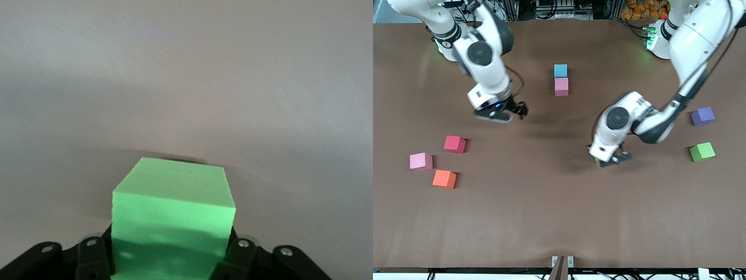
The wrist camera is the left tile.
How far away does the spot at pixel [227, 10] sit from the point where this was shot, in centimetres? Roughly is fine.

Around 17 cm.

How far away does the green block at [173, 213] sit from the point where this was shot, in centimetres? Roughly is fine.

Around 11 cm.

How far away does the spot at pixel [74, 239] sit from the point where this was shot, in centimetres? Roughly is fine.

Around 20 cm.

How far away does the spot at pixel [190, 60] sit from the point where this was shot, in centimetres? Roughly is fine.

Around 17 cm.

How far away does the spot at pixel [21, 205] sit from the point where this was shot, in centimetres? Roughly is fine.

Around 20 cm.

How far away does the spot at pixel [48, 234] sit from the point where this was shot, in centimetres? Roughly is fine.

Around 20 cm.

